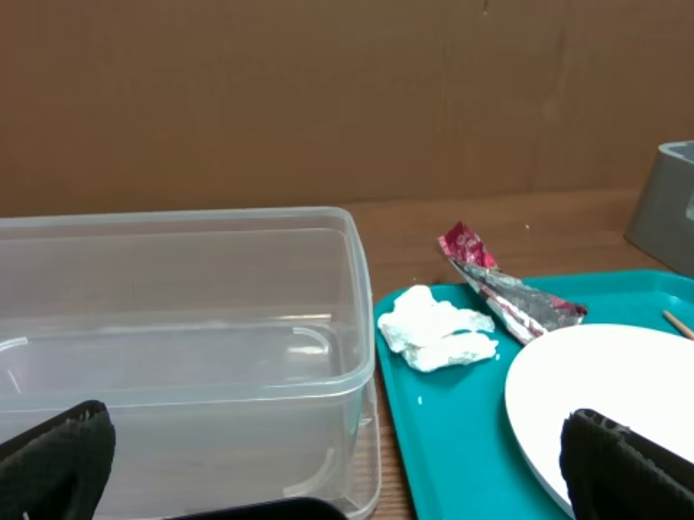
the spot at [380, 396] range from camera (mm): 324
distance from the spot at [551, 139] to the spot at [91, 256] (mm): 555
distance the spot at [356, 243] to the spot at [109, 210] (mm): 440
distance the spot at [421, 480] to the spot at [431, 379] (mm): 85
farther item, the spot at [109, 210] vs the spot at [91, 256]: spot at [109, 210]
